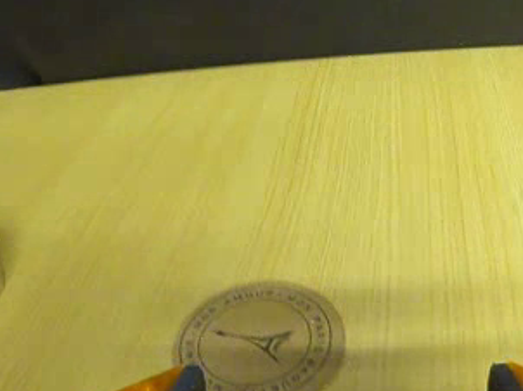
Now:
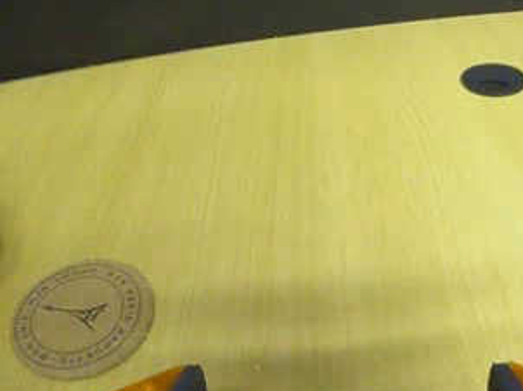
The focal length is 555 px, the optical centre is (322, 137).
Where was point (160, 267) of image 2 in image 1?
[332, 287]
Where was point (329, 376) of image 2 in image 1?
out of view
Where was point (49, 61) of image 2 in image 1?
[191, 55]
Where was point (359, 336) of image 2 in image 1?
out of view
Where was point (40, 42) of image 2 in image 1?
[184, 34]
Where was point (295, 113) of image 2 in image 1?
[468, 131]
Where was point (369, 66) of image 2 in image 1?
out of view
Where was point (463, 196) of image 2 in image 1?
out of view
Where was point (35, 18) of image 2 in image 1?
[182, 9]
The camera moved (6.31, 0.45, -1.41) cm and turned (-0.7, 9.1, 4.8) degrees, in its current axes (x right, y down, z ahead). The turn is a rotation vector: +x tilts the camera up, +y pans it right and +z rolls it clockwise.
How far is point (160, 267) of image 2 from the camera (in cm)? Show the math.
In image 1: (332, 287)
Lens distortion: too large to triangulate
Estimated depth ≈ 30.8 cm
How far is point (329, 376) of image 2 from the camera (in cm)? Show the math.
In image 1: out of view, so can't triangulate
Estimated depth ≈ 23.4 cm
